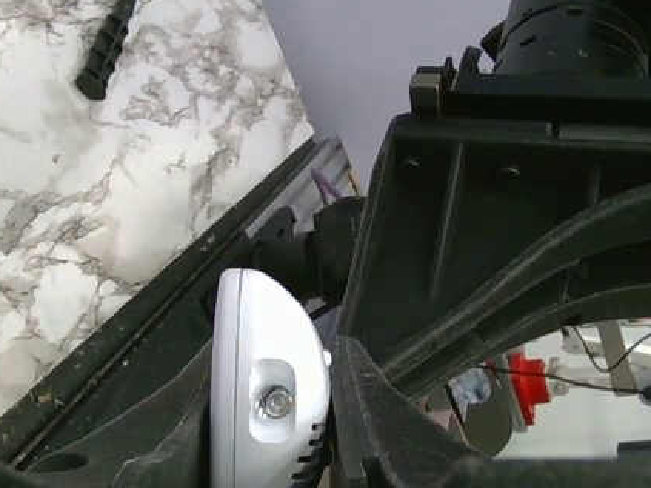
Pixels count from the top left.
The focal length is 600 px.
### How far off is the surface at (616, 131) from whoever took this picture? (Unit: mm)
It's roughly 171mm from the lens.

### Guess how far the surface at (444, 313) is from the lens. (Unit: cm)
The surface at (444, 313) sits about 16.3cm away.

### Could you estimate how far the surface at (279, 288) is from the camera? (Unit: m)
0.101m, roughly.

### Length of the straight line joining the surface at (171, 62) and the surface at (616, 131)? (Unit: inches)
Around 17.4in.

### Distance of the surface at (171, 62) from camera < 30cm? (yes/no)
No

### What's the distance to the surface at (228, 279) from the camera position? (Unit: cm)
I'd say 10.0cm.

